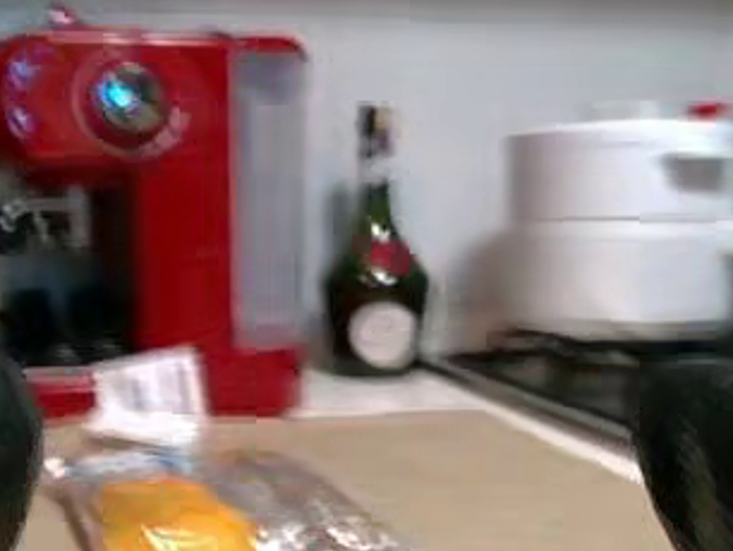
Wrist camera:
Which is nearest the camera out of the white pot and the packet? packet
Teleop here, how wide is the white pot so I can set the jaws (mm)? A rough figure will do. Digits only. 172
How much distance lies between the packet and the white pot, point to point (mm)? A rough figure will do. Digits only. 497
